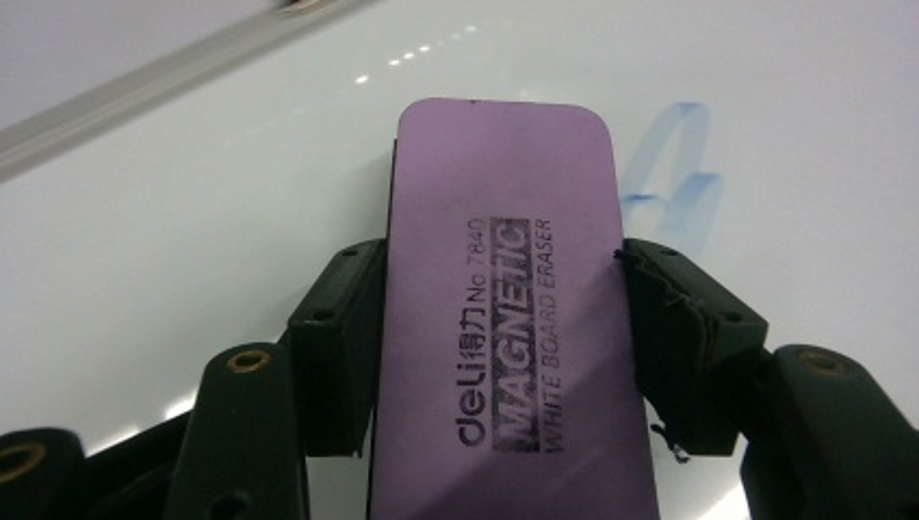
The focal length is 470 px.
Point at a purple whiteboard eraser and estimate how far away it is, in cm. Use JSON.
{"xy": [512, 432], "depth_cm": 7.8}
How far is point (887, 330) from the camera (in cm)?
12.3
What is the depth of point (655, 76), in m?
0.154
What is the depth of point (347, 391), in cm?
6.9
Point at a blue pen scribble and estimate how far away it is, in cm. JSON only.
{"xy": [670, 196], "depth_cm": 13.8}
